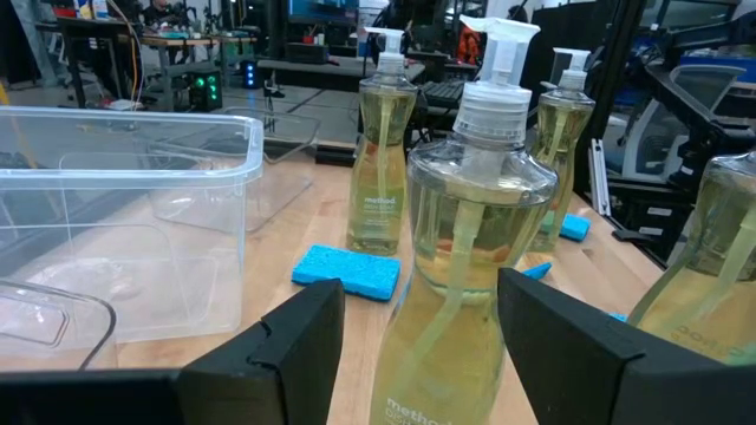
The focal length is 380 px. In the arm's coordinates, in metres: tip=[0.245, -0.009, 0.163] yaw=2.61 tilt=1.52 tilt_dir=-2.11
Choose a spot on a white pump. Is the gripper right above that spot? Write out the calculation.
White pump: pixel (390, 58)
Spot straight below the gripper: below the image
Error right in the image ≈ -0.007 m
Error up in the image ≈ 0.296 m
Image right, in the arm's axes = (cos(yaw), sin(yaw)) = (cos(2.61), sin(2.61)) = (-0.862, 0.507)
Image up, in the arm's axes = (-sin(yaw), cos(yaw)) = (-0.507, -0.862)
Move = error right * image right + error up * image up = -0.007 * (-0.862, 0.507) + 0.296 * (-0.507, -0.862) = (-0.144, -0.259) m
Goal = tip + move = (0.245, -0.009) + (-0.144, -0.259) = (0.101, -0.268) m
Distance to move = sqrt((-0.144)^2 + (-0.259)^2) = 0.296 m
Lined up (within 0.02 m)? 0.296 >= 0.02, so no
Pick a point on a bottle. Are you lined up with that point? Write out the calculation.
Bottle: pixel (386, 90)
Spot straight below the gripper: below the image
Error right in the image ≈ -0.007 m
Error up in the image ≈ 0.286 m
Image right, in the arm's axes = (cos(yaw), sin(yaw)) = (cos(2.61), sin(2.61)) = (-0.862, 0.507)
Image up, in the arm's axes = (-sin(yaw), cos(yaw)) = (-0.507, -0.862)
Move = error right * image right + error up * image up = -0.007 * (-0.862, 0.507) + 0.286 * (-0.507, -0.862) = (-0.139, -0.250) m
Goal = tip + move = (0.245, -0.009) + (-0.139, -0.250) = (0.106, -0.259) m
Distance to move = sqrt((-0.139)^2 + (-0.250)^2) = 0.286 m
Lined up (within 0.02 m)? 0.286 >= 0.02, so no
